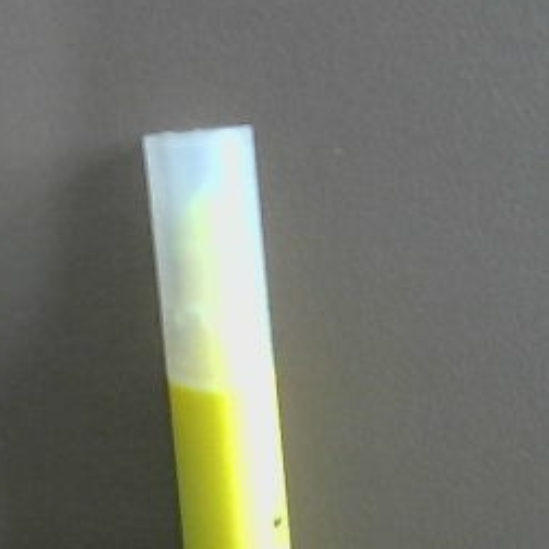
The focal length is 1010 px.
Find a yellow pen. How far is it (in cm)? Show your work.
Pixel: (201, 173)
Endpoints: (174, 424), (278, 414)
Size in the image = sqrt((278 - 174)^2 + (424 - 414)^2) = 104 px
True size ≈ 1.5 cm
Depth = focal length * true size / size in the image = 1010 * 1.5 / 104 = 14.6 cm
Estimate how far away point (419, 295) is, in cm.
15.3
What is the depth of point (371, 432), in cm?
15.4
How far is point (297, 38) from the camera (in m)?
0.150
